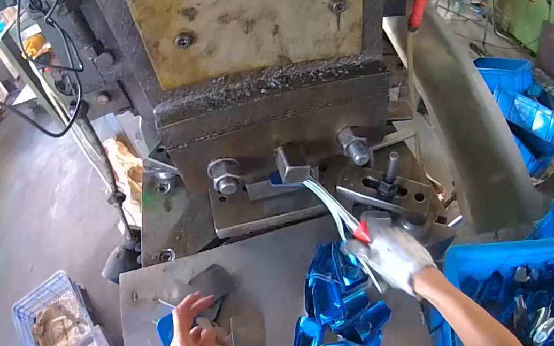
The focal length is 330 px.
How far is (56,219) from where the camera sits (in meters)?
1.691

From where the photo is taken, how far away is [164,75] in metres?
0.280

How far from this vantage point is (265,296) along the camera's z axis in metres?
0.483

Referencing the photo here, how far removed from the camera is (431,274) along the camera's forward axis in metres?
0.332

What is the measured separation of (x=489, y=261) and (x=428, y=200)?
0.177m

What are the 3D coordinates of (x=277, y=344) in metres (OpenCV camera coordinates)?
(0.007, 0.244, 0.430)

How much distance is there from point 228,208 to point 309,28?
13.95 inches

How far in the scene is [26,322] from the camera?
116.8cm

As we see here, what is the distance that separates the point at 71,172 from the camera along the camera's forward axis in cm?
198.3

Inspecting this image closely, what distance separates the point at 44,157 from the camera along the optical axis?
2145 millimetres

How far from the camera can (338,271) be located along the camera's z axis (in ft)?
1.497

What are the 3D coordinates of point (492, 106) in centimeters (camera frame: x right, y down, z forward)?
(108.5, -36.2, 137.3)

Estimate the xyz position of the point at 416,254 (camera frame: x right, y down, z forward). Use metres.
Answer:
(0.163, 0.087, 0.346)

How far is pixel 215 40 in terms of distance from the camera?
26.9cm

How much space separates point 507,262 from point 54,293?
1789mm
